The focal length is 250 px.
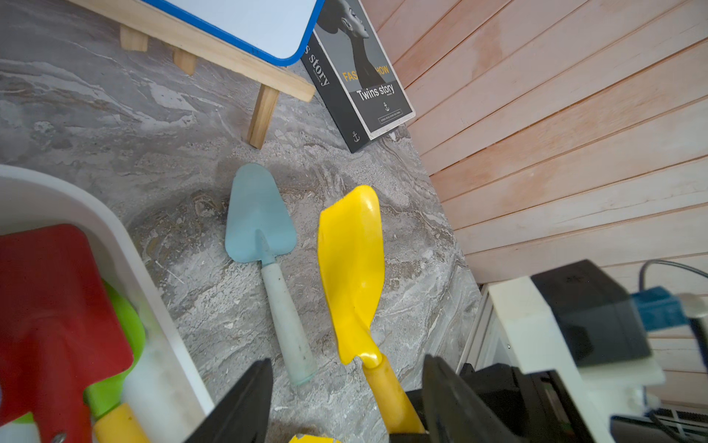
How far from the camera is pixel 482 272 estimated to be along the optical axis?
1.984 feet

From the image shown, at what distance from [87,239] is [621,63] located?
64.3 centimetres

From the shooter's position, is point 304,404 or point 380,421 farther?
point 380,421

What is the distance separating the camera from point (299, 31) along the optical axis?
0.196 meters

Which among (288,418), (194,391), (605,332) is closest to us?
(605,332)

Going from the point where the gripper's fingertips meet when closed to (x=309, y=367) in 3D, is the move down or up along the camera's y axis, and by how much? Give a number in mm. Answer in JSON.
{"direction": "down", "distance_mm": 62}

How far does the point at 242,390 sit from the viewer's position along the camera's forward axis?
0.075 meters

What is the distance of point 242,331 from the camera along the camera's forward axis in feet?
0.725

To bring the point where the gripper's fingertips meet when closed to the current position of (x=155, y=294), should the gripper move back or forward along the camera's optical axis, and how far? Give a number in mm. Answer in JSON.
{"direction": "forward", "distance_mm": 45}

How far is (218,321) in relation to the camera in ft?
0.692

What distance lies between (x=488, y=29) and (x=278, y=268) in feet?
1.670

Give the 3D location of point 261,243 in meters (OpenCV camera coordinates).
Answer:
(-0.084, 0.015, 0.245)

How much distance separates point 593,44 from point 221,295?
592mm

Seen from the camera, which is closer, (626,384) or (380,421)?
(626,384)

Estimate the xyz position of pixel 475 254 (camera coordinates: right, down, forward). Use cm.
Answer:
(30.7, 6.3, 59.6)

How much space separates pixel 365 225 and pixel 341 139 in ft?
0.841

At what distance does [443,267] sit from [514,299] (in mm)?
380

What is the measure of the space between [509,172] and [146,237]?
0.576 metres

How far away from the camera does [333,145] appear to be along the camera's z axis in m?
0.356

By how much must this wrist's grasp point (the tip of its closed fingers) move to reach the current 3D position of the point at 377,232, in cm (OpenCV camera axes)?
(1.8, -4.7, 5.7)

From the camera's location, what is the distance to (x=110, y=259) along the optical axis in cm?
15.5

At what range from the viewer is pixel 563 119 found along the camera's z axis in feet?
1.381

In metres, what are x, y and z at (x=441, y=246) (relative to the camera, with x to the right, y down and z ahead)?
(0.189, 0.038, 0.498)

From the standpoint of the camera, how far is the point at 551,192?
0.468 m

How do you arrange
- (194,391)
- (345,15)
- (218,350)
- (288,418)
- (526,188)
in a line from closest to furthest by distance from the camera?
1. (194,391)
2. (218,350)
3. (288,418)
4. (345,15)
5. (526,188)

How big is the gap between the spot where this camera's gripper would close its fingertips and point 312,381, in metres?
0.187

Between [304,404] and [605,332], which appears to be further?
[304,404]
